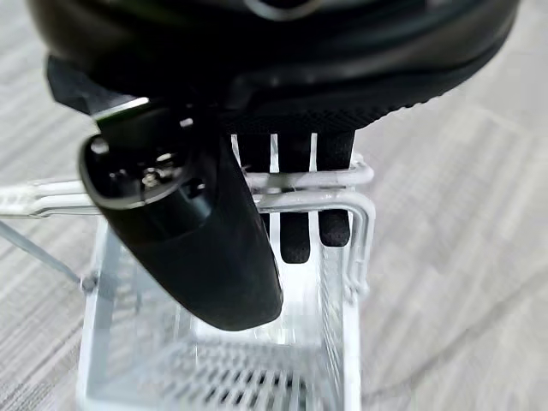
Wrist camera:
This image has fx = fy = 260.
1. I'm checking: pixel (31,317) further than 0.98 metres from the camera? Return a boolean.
false
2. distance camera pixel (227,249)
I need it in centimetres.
approx. 6 centimetres
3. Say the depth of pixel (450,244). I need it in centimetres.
approx. 64 centimetres
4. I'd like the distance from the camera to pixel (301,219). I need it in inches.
approx. 5 inches
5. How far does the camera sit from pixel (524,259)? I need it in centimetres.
approx. 62 centimetres
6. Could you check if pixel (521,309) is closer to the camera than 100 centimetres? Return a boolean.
true
